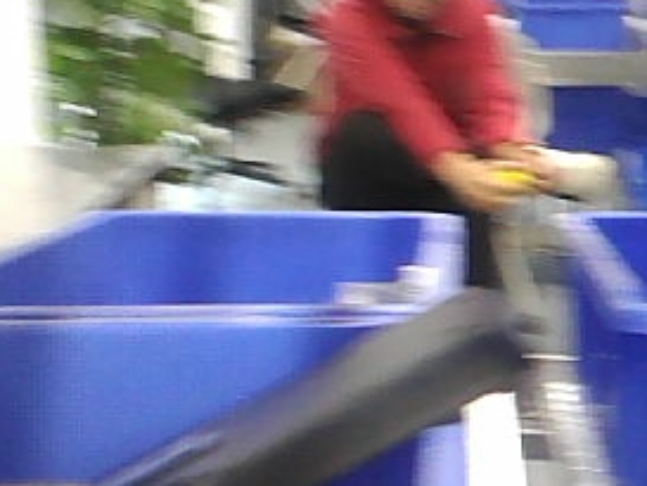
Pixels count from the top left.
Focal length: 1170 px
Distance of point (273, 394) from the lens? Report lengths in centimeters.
59.2 centimeters

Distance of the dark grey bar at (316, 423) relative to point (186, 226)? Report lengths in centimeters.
56.7 centimeters

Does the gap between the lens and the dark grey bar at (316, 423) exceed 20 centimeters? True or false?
true

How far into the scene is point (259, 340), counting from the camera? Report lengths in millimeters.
687 millimeters

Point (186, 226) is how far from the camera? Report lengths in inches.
43.4 inches

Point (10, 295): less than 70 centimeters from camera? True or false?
false

